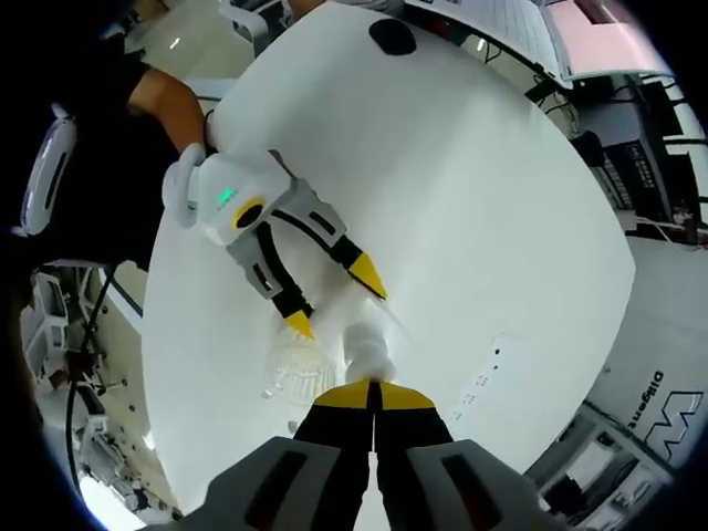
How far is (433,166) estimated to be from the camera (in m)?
0.284

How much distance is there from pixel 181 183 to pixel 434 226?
28.7 cm

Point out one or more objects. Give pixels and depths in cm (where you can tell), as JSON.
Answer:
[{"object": "tabletop", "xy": [465, 199], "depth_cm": 29.6}, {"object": "clear cup", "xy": [297, 371]}]

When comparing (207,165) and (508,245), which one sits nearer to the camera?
(207,165)

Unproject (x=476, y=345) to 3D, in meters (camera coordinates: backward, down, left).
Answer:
(-0.332, 0.114, -0.176)

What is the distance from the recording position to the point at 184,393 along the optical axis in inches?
11.21

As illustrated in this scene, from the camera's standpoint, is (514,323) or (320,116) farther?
(514,323)

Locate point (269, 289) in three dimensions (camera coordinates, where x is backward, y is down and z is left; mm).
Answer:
(-191, 13, 86)

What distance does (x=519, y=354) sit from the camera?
35.0cm

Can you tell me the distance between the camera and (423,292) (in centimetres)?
30.8

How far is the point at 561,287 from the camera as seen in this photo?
0.345 metres

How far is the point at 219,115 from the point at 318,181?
0.678ft

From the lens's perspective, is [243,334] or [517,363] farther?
[517,363]

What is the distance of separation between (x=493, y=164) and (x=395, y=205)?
183 millimetres

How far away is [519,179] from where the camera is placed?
0.302 meters

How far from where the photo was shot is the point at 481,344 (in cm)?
33.3

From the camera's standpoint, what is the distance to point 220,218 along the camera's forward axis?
0.130 meters

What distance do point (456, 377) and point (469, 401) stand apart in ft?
0.246
